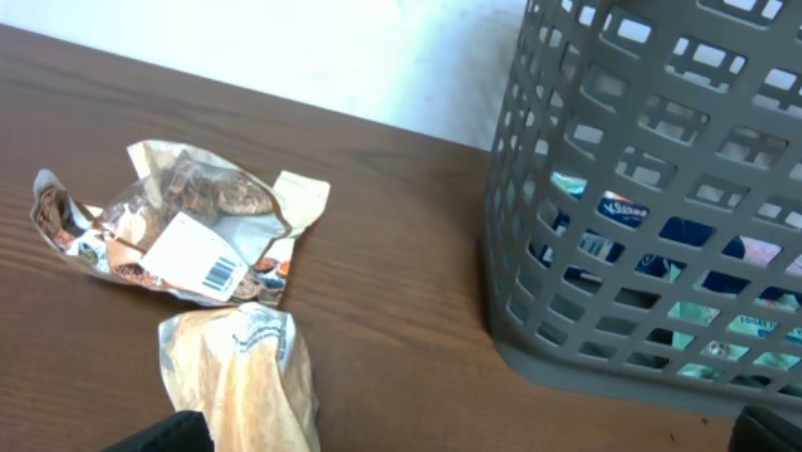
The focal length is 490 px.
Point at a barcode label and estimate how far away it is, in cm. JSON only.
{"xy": [190, 258], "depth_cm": 27.2}
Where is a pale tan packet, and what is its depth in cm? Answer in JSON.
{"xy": [233, 351], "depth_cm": 21.8}
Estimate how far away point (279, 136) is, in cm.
49.6
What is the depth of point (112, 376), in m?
0.247
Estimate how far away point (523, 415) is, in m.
0.301
